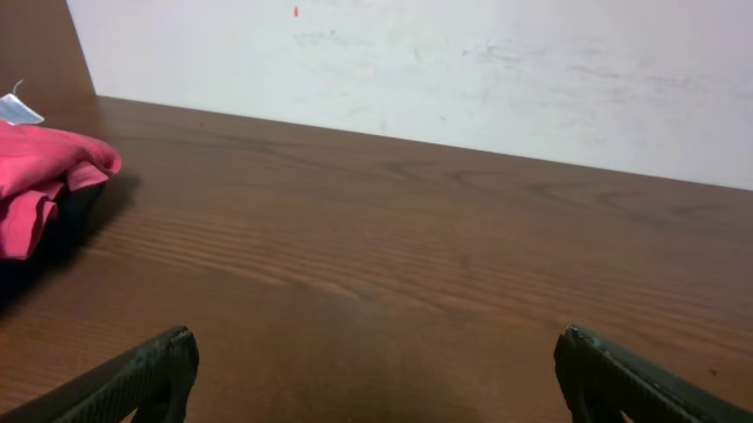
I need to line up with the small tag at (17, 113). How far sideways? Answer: Left: 33.1 cm.
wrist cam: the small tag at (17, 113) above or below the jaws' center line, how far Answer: Up: 0.1 cm.
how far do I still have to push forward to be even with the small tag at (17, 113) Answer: Around 27.9 cm.
